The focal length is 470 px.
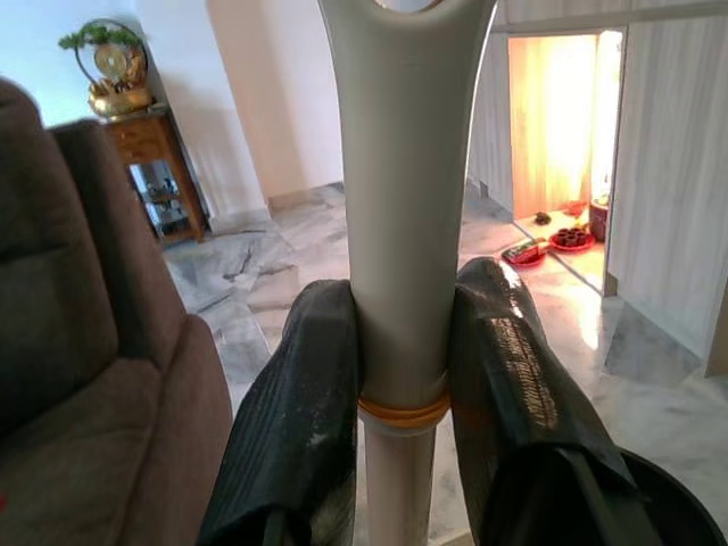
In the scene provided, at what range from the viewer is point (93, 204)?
0.752 meters

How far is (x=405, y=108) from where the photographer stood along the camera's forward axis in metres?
0.066

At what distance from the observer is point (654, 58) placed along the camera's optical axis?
1.040 m

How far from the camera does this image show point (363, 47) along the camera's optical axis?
0.064m

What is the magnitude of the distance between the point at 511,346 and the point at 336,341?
2.7cm

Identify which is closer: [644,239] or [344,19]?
[344,19]

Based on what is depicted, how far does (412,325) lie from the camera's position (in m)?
0.084

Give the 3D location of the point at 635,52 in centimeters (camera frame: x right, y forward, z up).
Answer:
(63.6, 109.6, 51.8)

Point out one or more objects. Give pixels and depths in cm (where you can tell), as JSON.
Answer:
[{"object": "orange ring", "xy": [400, 413]}, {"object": "pale grey plastic broom handle", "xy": [400, 205], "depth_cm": 7.4}]

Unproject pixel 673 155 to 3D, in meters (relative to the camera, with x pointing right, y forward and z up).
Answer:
(0.691, 1.040, 0.261)

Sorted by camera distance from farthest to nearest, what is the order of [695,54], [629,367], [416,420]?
[629,367] → [695,54] → [416,420]

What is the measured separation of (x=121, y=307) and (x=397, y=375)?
790 millimetres

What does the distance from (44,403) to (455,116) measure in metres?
0.928

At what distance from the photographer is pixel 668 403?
3.436ft

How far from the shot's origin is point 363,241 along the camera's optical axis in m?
0.079

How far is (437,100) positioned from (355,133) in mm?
13

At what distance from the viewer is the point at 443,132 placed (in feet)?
0.227

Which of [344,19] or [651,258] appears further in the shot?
[651,258]
